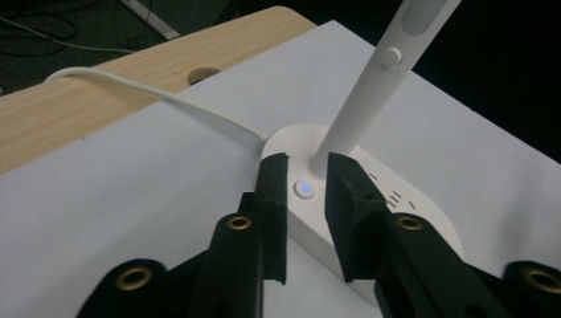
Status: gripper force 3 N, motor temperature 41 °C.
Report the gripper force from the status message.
3 N
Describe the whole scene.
A white device with a slanted arm and a power-strip-like base sits on a white sheet covering most of a light wooden table. A white cable runs from the base to the table's edge, and two dark gripper fingers reach in from the bottom. The background is dark, with some cables visible on the floor at the upper left.
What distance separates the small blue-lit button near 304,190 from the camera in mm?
215 millimetres.
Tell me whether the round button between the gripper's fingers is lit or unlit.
The button is lit, with a blue glow.
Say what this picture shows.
A dark gripper is positioned over a white device with an upright arm, a round lit button and outlet-like slots, on a white-covered table.
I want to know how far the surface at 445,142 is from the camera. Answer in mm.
346 millimetres.
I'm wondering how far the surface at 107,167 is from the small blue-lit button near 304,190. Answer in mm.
153 millimetres.
